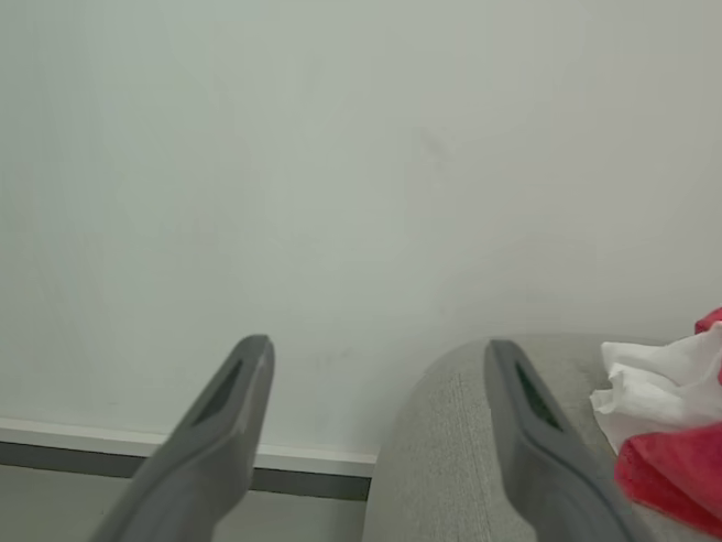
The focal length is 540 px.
- the spot at <155, 503> camera distance: 0.07 metres
- estimated depth of the pale wall at <231, 101>: 0.45 metres
- estimated depth of the spot at <2, 66>: 0.45 metres
- the spot at <636, 427>–the pale wall at <231, 101> distance: 0.38 metres
- depth to the spot at <567, 351>: 0.35 metres
- foreground pick, the spot at <649, 219> vs the spot at <636, 427>: The spot at <636, 427>
